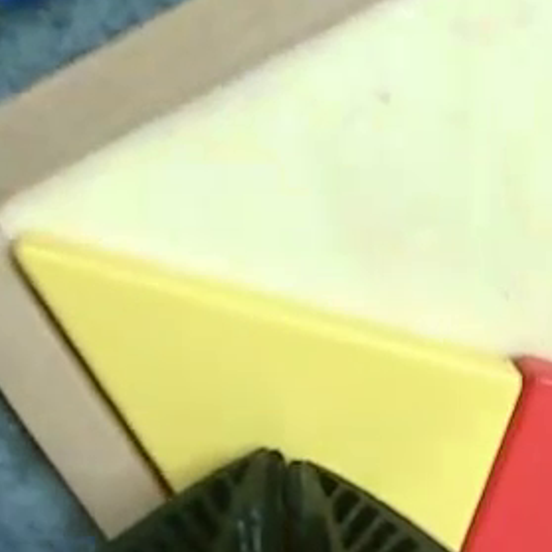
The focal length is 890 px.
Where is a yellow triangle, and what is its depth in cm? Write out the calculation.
Location: (218, 372)
Edge pixels: (82, 355), (491, 464)
Span in pixels = √((491 − 82)² + (464 − 355)²) = 423 px
True span ≈ 5.7 cm
Distance = focal length × true span / span in pixels = 890 × 5.7 / 423 = 12.0 cm
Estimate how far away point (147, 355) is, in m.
0.12
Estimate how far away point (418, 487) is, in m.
0.12
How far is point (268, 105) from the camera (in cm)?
11.3
